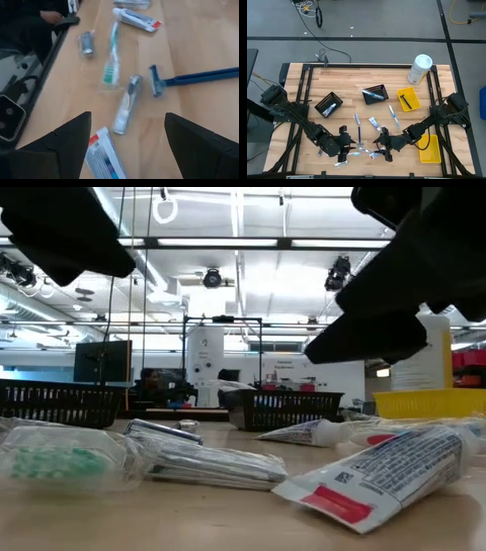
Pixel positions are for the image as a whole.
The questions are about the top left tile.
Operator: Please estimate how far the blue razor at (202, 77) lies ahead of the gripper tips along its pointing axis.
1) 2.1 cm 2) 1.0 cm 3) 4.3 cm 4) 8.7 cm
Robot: 4
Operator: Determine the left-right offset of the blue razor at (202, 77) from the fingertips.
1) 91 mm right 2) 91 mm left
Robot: 1
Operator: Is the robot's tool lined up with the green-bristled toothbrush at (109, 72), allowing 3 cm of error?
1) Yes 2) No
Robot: 1
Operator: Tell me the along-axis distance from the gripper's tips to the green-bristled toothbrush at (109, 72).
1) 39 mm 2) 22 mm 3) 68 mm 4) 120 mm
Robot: 4
